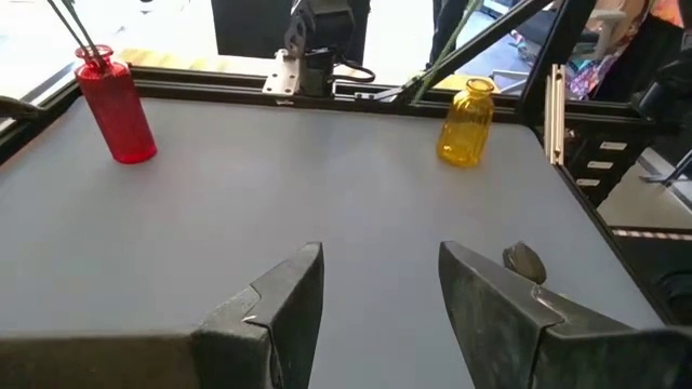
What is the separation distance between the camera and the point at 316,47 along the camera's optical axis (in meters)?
0.507

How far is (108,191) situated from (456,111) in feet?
1.426

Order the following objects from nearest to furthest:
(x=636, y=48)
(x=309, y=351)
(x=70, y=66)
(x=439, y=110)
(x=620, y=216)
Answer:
(x=309, y=351)
(x=439, y=110)
(x=620, y=216)
(x=636, y=48)
(x=70, y=66)

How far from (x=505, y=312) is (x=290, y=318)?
0.043 m

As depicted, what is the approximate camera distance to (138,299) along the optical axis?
12.01 inches

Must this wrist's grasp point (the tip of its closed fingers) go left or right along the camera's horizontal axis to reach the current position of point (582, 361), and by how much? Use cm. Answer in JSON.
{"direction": "right", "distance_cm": 2.3}

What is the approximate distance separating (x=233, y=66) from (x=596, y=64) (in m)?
2.555

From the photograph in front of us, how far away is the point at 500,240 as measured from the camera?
394 mm

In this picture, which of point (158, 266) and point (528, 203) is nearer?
point (158, 266)

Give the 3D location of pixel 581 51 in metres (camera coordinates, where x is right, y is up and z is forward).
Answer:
(1.470, 0.930, 2.196)

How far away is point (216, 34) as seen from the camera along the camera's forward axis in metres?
1.618

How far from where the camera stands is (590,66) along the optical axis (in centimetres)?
234.0

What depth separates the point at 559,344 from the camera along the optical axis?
54mm

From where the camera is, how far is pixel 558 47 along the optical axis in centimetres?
51.3

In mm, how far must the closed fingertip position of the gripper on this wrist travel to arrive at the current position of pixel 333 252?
257

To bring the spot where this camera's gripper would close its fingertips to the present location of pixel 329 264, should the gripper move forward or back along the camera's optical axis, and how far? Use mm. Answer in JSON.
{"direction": "forward", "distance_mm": 242}

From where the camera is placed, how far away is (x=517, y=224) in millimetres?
416

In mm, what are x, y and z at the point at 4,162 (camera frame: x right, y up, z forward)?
(-417, 43, 420)

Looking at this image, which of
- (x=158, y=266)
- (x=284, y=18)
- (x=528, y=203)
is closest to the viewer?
(x=158, y=266)

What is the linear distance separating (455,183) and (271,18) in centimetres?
142.8

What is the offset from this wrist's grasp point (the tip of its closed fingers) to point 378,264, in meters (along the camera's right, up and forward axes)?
(0.020, -0.048, 0.247)

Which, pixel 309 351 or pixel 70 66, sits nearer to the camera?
pixel 309 351

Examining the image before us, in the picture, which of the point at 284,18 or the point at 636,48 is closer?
the point at 284,18

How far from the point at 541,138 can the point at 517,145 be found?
0.050m

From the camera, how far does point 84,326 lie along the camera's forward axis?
284 mm

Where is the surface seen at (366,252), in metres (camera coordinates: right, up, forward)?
(0.017, -0.057, 0.366)

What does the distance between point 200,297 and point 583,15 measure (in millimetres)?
597
